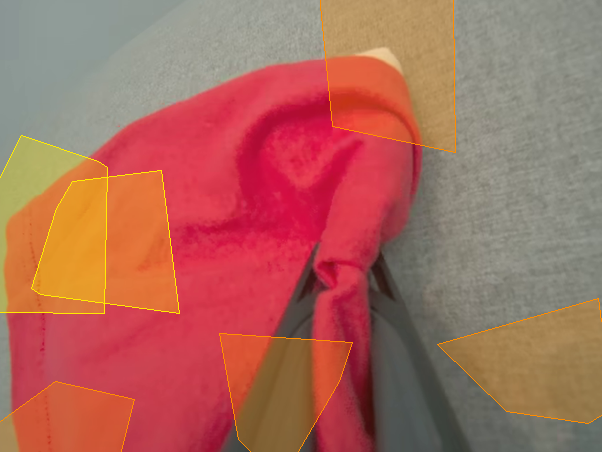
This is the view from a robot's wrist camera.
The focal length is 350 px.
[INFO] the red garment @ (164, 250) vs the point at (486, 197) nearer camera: The point at (486, 197)
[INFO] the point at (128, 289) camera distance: 6 inches
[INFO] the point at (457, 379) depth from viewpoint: 4 inches
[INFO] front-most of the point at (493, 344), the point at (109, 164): The point at (493, 344)
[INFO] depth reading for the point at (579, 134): 3 inches
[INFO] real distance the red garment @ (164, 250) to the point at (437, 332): 4 inches
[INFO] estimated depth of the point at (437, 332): 4 inches
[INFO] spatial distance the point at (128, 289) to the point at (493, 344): 5 inches
